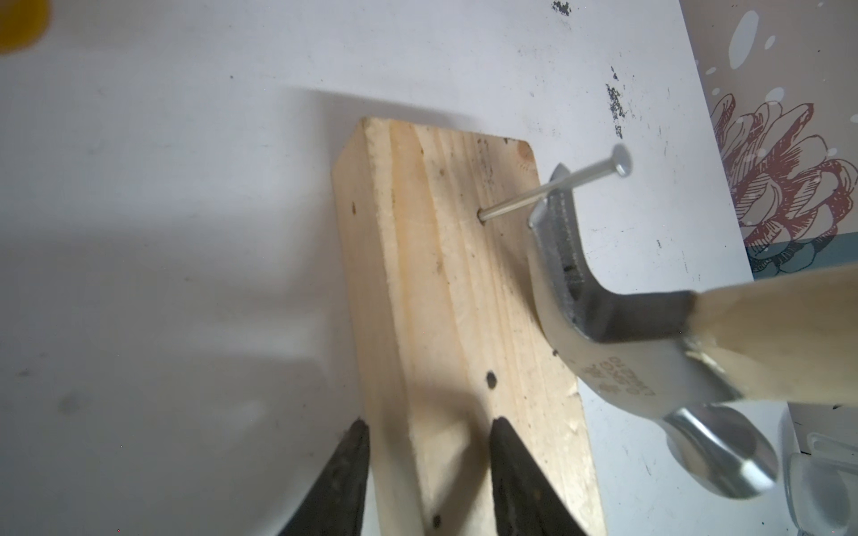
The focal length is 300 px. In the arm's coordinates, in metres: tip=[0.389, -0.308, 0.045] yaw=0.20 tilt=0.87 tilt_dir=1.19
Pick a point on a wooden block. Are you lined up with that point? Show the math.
Wooden block: at (445, 326)
Going straight down, the gripper lands at: (427, 432)
Gap right in the picture: about 0.000 m
Gap up in the picture: about 0.031 m
Picture right, in the arm's axes = (cos(yaw), sin(yaw)) = (cos(0.20), sin(0.20)) = (0.980, 0.199)
Picture up, in the arm's axes = (-sin(yaw), cos(yaw)) = (-0.199, 0.980)
Move = gap right * picture right + gap up * picture up = 0.000 * (0.980, 0.199) + 0.031 * (-0.199, 0.980) = (-0.006, 0.030) m
Goal = tip + move = (0.389, -0.308) + (-0.006, 0.030) = (0.383, -0.278) m
Distance to move = sqrt((-0.006)^2 + 0.030^2) = 0.031 m
Lined up (within 0.02 m)? 0.031 >= 0.02, so no
